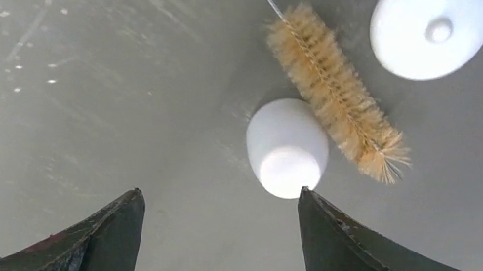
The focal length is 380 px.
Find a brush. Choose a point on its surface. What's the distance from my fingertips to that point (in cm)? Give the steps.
Where the fingertips would meet: pixel (220, 197), depth ~ 14.9 cm
Brush: pixel (309, 54), depth ~ 17.3 cm
Forward = object depth - fingertip depth = 17.3 - 14.9 = 2.4 cm
Right of the fingertips ~ 4.0 cm
Down from the fingertips ~ -6.1 cm
Total distance = sqrt(forward**2 + right**2 + down**2) = sqrt(2.4**2 + 4.0**2 + (-6.1)**2) = 7.7 cm
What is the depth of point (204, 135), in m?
0.215
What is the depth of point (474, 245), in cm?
23.2
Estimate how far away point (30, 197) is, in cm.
25.1
